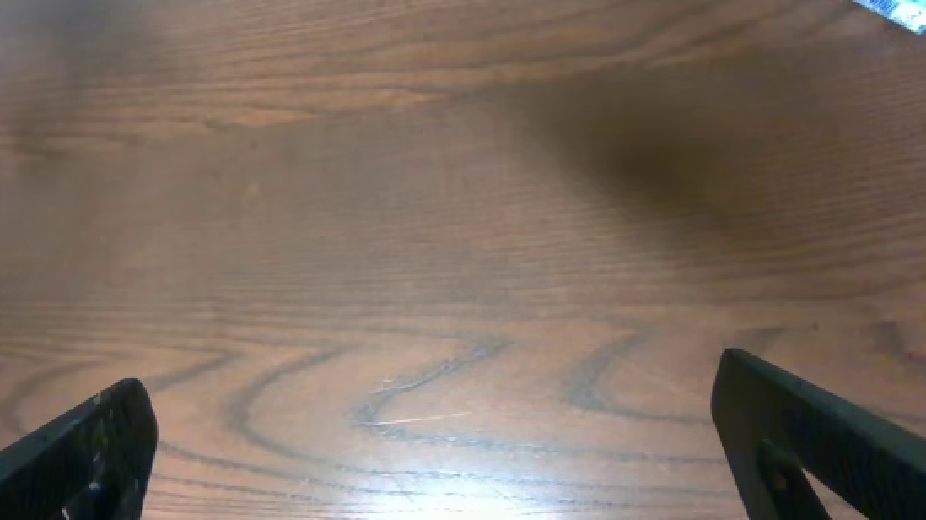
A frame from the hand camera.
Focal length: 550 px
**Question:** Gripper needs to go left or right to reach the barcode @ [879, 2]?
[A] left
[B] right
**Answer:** B

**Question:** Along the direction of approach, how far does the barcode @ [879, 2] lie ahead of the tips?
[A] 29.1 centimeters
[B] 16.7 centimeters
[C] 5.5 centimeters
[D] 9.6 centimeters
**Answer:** A

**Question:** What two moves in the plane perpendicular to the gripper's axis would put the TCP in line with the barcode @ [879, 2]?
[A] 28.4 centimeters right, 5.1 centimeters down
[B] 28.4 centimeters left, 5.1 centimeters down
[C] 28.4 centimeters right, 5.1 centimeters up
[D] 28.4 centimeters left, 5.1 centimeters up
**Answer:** C

